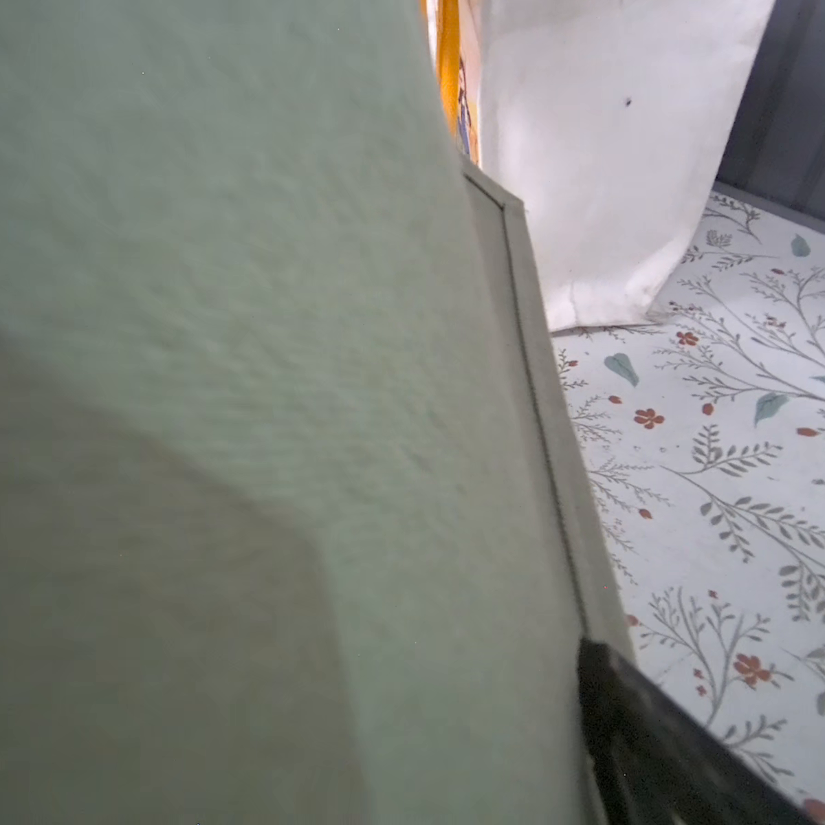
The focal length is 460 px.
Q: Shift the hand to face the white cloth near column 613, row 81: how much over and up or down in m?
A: right 0.138 m and up 0.123 m
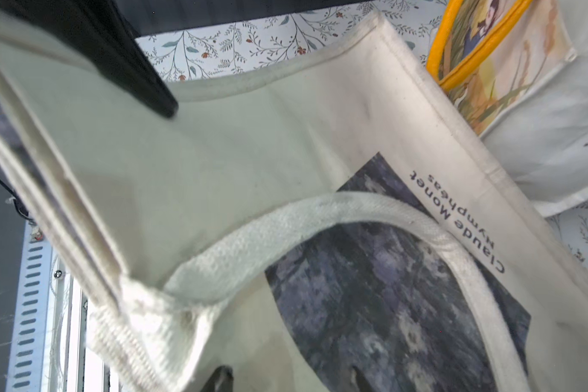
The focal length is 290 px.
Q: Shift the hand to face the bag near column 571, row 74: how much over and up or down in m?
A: right 0.191 m and up 0.082 m
